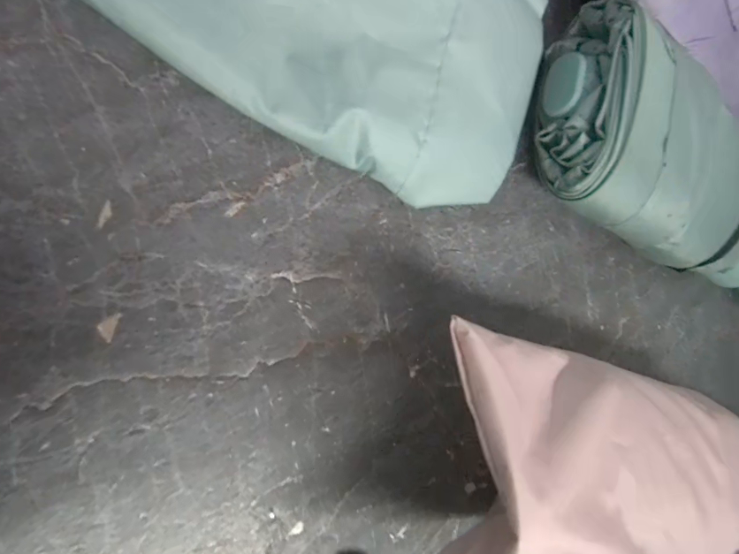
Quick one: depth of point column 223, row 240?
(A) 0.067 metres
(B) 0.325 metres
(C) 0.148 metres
(C)
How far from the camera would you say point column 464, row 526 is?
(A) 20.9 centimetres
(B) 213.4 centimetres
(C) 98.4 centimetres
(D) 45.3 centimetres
(A)
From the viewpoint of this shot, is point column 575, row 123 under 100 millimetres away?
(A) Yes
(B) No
(B)
